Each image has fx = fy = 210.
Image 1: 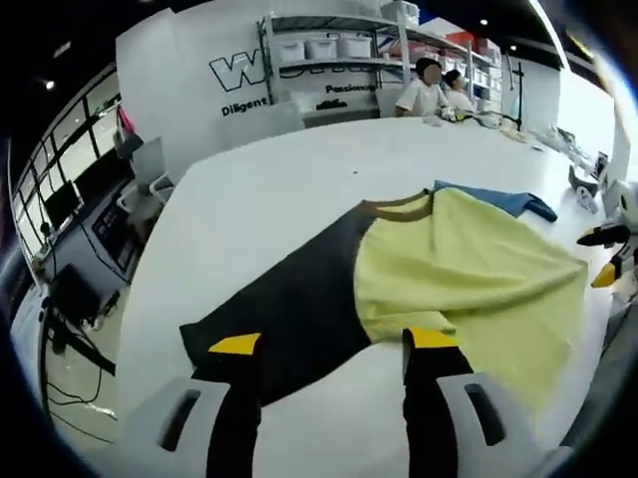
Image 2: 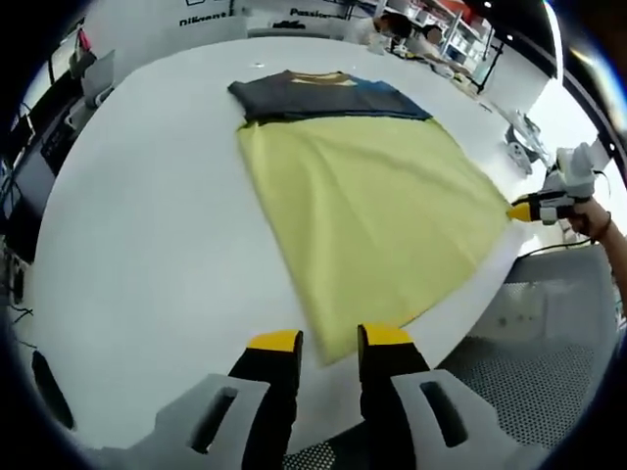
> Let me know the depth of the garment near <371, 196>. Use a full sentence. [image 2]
Looking through the camera, the garment near <371, 196> is about 18.2 centimeters away.
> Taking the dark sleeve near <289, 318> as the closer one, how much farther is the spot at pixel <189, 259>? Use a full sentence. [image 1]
The additional distance from the camera to the spot at pixel <189, 259>, beyond the dark sleeve near <289, 318>, is 9.5 centimeters.
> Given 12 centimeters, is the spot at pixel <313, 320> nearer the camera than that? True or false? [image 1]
False
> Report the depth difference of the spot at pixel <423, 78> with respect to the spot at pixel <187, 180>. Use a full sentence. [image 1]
Relative to the camera, the spot at pixel <423, 78> is deeper than the spot at pixel <187, 180> by 66.3 centimeters.
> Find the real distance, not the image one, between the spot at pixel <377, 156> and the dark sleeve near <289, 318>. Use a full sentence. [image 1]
Between the spot at pixel <377, 156> and the dark sleeve near <289, 318>, the distance is 46.2 centimeters.
